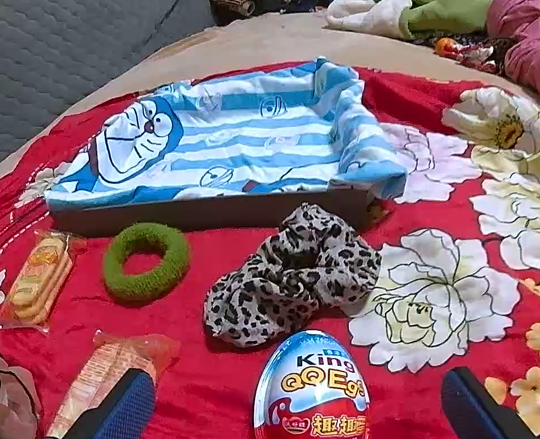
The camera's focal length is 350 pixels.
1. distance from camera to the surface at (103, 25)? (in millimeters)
Roughly 933 millimeters from the viewpoint.
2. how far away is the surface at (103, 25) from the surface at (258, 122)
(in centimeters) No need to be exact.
Approximately 92 centimeters.
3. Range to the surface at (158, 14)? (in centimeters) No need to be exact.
About 118 centimeters.
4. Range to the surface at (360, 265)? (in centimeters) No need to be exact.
Roughly 20 centimeters.
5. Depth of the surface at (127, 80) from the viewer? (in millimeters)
Around 838 millimeters.
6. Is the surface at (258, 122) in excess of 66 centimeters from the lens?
No.
